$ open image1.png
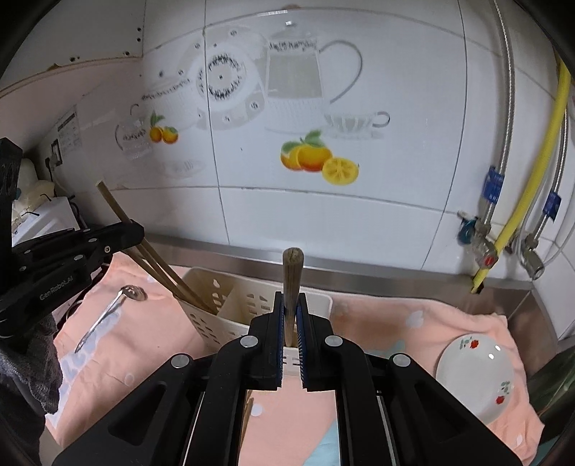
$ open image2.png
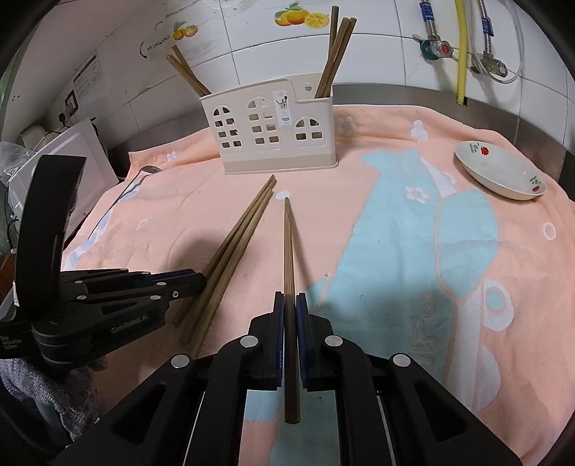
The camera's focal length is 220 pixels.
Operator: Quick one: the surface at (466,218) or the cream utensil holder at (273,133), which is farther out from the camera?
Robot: The cream utensil holder at (273,133).
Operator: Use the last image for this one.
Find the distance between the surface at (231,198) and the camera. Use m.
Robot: 0.298 meters.
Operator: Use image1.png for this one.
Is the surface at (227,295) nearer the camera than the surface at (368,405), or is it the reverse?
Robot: The surface at (368,405).
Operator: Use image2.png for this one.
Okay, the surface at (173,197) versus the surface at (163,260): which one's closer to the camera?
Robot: The surface at (163,260).
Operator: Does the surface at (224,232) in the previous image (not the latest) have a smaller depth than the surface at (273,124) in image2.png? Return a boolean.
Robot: False
